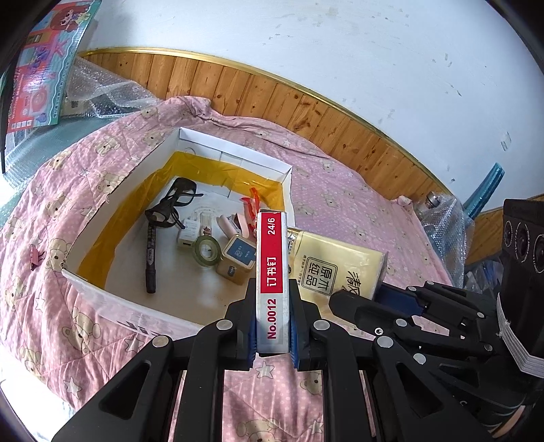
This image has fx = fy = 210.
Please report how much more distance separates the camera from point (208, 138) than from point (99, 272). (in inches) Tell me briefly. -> 5.7 inches farther.
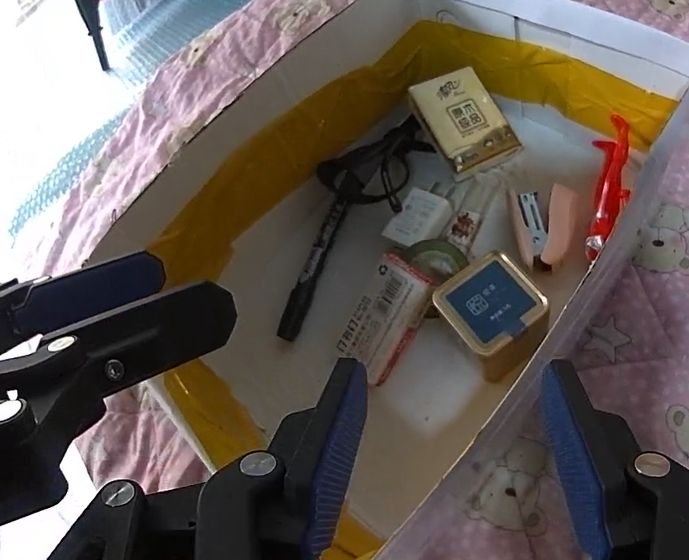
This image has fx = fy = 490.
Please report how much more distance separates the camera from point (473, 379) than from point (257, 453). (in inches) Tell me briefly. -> 7.3 inches farther.
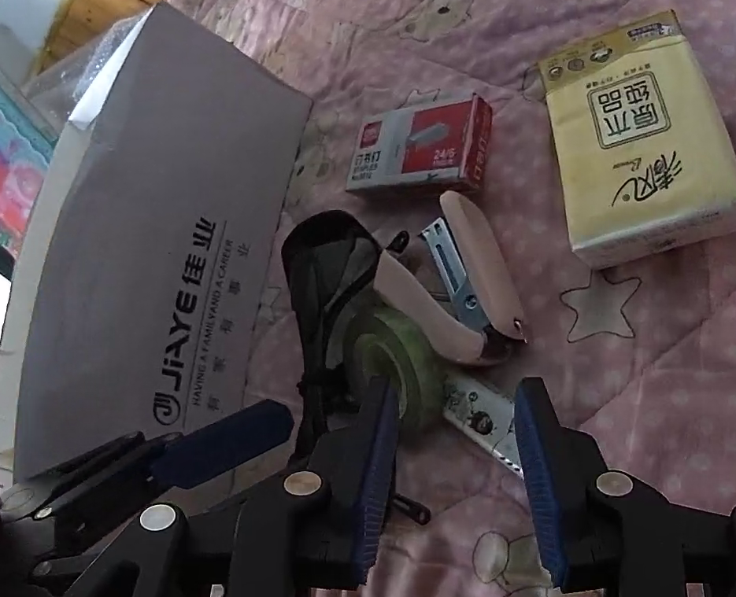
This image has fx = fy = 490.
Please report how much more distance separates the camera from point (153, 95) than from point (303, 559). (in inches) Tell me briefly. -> 5.7 inches farther.
